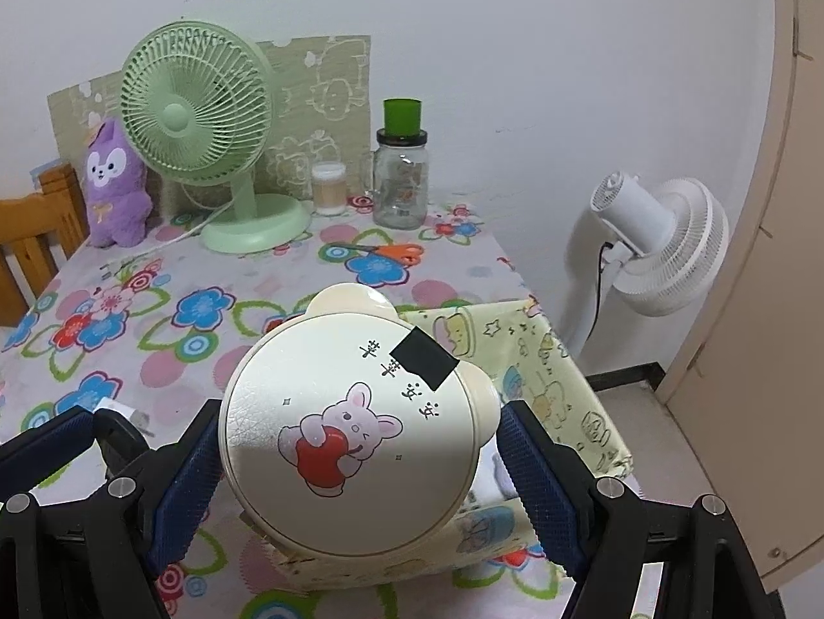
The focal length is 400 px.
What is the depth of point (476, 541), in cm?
15.4
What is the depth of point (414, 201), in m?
0.554
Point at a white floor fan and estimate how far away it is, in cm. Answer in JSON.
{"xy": [665, 259], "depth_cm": 55.2}
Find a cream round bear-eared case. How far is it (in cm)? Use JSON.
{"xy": [342, 454], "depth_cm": 9.9}
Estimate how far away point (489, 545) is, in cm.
15.8
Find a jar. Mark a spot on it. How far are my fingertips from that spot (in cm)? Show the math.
Where the fingertips would meet: at (369, 410), depth ~ 12.9 cm
Jar: at (328, 174), depth ~ 58.8 cm
Ahead = object depth - fingertip depth = 58.8 - 12.9 = 45.9 cm
Right of the fingertips ~ -5.9 cm
Down from the fingertips ~ -23.0 cm
Straight-line distance = sqrt(ahead**2 + right**2 + down**2) = sqrt(45.9**2 + (-5.9)**2 + (-23.0)**2) = 51.7 cm
